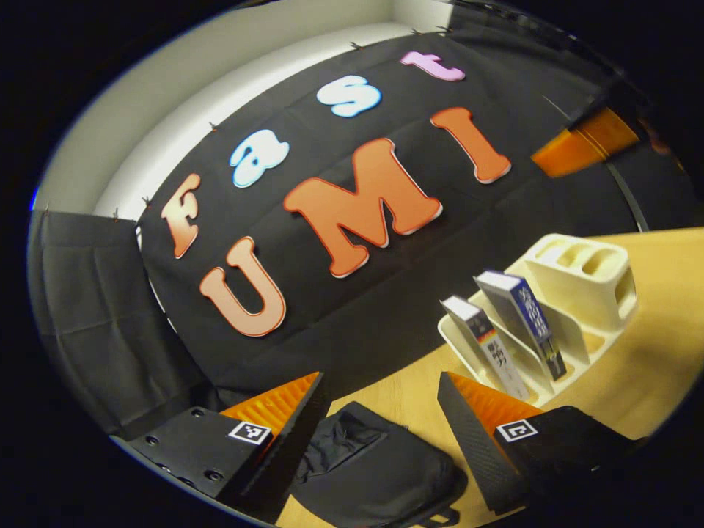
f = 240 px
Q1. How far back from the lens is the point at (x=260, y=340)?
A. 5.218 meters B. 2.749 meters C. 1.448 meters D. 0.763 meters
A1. D

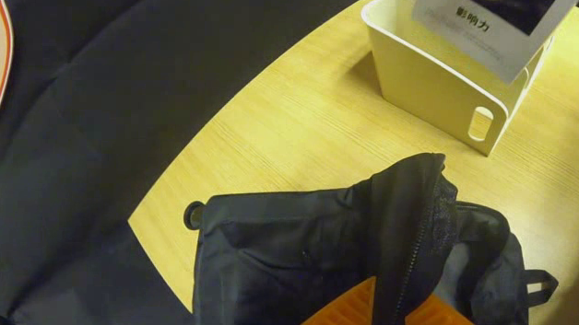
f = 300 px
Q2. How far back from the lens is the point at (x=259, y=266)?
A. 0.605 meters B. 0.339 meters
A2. B

